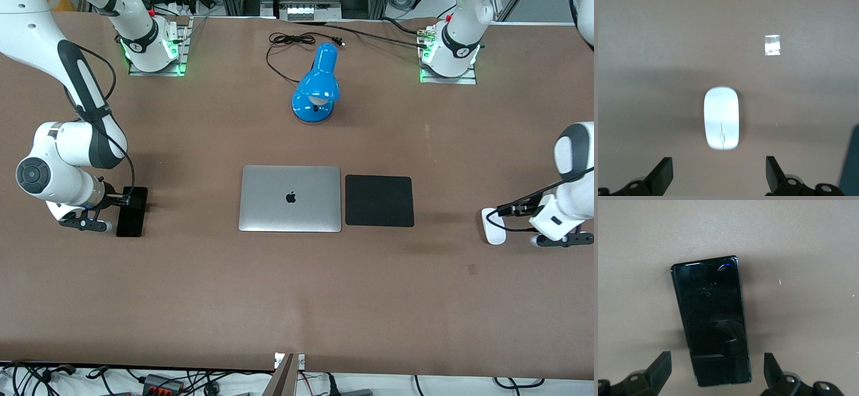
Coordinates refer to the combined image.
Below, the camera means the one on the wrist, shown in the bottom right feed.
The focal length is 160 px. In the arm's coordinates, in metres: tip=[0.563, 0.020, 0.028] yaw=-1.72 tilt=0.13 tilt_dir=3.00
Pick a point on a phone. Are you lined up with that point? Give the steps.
Phone: at (709, 318)
Going straight down, the gripper lands at: (719, 347)
Gap right in the image ≈ -0.010 m
Gap up in the image ≈ 0.036 m
Image right, in the arm's axes = (cos(yaw), sin(yaw)) = (cos(-1.72), sin(-1.72)) = (-0.149, -0.989)
Image up, in the arm's axes = (-sin(yaw), cos(yaw)) = (0.989, -0.149)
Move = gap right × image right + gap up × image up = -0.010 × (-0.149, -0.989) + 0.036 × (0.989, -0.149) = (0.037, 0.005) m
New position = tip + move = (0.563, 0.020) + (0.037, 0.005) = (0.600, 0.025) m
Distance to move = √(0.037² + 0.005²) = 0.037 m
Lined up (within 0.02 m)? 0.037 ≥ 0.02, so no
